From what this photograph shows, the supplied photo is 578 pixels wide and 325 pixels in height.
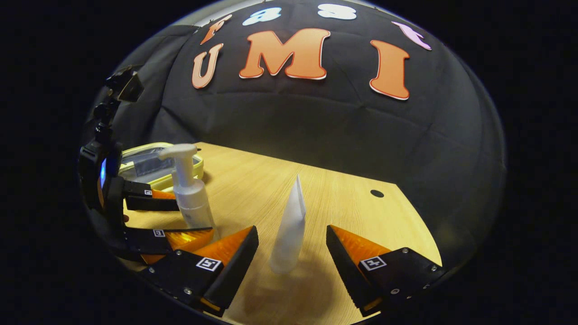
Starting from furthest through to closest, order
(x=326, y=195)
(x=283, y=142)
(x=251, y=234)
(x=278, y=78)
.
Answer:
(x=283, y=142), (x=278, y=78), (x=326, y=195), (x=251, y=234)

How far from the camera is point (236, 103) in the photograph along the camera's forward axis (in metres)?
0.564

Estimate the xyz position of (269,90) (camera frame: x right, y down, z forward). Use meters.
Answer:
(-0.081, -0.339, 0.495)

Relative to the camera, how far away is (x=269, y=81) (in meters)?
0.474

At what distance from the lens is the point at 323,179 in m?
0.498

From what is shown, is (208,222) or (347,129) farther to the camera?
(347,129)

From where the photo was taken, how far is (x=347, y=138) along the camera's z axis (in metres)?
0.503

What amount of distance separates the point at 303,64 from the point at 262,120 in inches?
12.29

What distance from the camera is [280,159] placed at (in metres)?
0.638

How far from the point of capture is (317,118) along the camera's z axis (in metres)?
0.502

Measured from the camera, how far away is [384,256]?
6.5 cm

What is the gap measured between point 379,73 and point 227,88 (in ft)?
2.089

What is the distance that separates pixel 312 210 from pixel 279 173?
22.0cm

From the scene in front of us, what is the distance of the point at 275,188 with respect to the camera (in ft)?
1.315

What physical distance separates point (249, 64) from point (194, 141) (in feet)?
2.028

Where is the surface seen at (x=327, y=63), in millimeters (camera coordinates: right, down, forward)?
(130, -413, 379)

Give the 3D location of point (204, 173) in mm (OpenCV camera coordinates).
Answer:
(-283, 26, 422)

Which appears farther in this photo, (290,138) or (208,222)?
(290,138)

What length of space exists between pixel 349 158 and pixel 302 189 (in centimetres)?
26.0

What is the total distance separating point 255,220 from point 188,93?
89.7 cm

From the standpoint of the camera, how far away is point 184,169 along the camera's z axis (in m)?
0.127

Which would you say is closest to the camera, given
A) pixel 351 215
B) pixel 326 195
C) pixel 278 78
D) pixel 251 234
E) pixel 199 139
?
pixel 251 234

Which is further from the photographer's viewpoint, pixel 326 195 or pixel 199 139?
pixel 199 139
